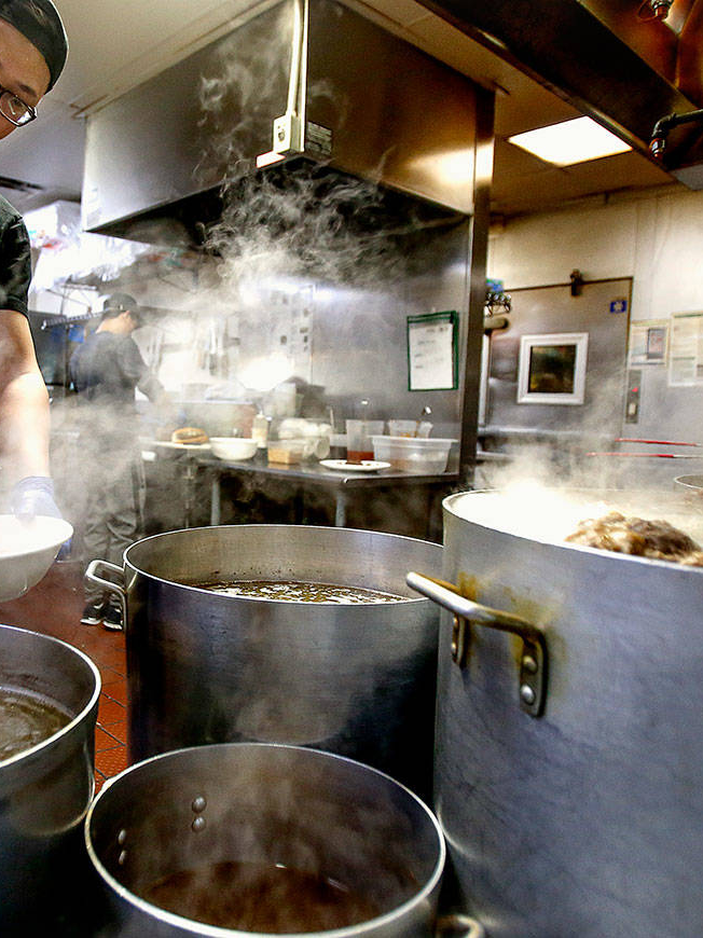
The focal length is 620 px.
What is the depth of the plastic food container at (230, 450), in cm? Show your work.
Edge pixels: (210, 449), (257, 449)
Physical span ≈ 28.4 cm
Apparent span = 257 − 210 = 47 px
Depth = focal length × physical span / apparent span = 620 × 28.4 / 47 = 374.6 cm
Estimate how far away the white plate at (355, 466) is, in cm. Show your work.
Edge pixels: (319, 465), (391, 467)
Physical span ≈ 38.1 cm
Apparent span = √((391 − 319)² + (467 − 465)²) = 72 px
Depth = focal length × physical span / apparent span = 620 × 38.1 / 72 = 328.1 cm
